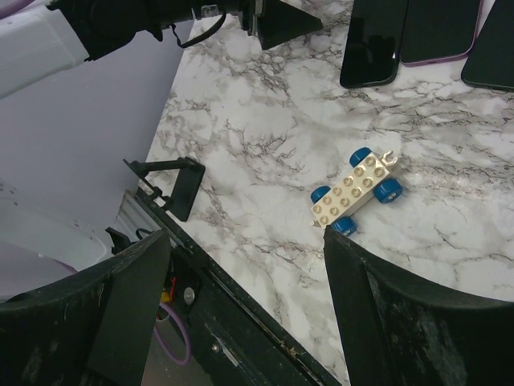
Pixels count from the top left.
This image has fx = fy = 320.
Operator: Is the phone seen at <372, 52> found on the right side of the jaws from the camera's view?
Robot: Yes
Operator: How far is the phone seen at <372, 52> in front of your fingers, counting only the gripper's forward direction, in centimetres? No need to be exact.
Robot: 29
